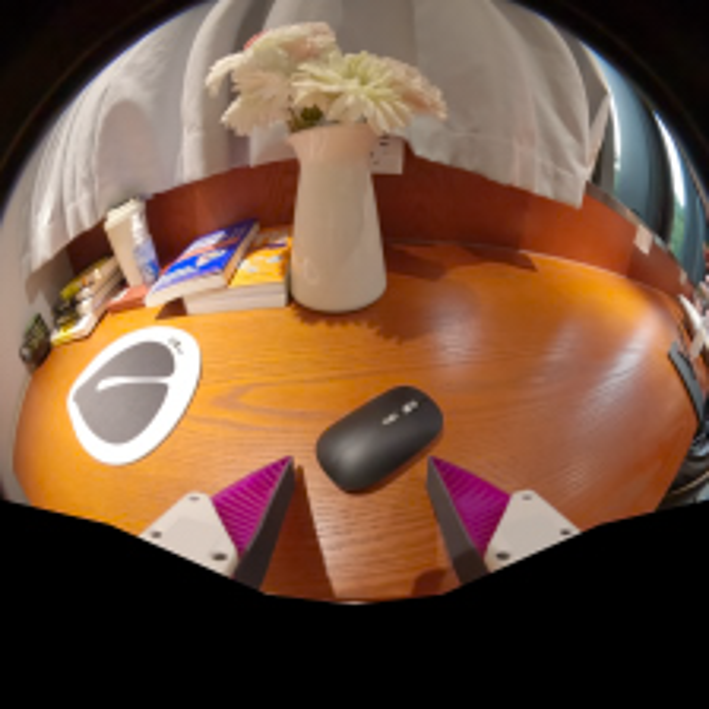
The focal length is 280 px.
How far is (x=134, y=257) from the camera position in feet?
1.136

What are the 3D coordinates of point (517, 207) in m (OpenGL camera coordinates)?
(0.348, 0.314, -0.455)

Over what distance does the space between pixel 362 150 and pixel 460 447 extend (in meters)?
0.299

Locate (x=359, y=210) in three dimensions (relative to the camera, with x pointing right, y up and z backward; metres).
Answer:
(0.004, 0.156, -0.275)

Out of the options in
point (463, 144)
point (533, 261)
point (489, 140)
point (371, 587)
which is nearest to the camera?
point (371, 587)

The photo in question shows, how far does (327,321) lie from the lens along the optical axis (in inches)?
12.99

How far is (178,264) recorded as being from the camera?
0.364m

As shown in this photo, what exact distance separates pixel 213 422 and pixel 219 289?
18.2 cm

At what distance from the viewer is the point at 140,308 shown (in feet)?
1.216

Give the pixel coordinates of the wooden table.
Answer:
(476,349)

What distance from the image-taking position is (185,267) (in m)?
0.345

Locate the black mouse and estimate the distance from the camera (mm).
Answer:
(378, 441), 189 mm

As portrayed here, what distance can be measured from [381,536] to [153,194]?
647 mm

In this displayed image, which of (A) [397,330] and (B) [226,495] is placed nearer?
(B) [226,495]

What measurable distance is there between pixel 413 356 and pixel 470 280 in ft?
0.698

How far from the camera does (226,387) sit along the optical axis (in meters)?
0.257

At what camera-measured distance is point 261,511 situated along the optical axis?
98 millimetres

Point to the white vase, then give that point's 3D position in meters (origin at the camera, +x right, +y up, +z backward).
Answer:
(337, 216), at (-0.019, 0.146, -0.271)

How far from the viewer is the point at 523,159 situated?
0.826ft

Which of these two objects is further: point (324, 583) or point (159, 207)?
point (159, 207)
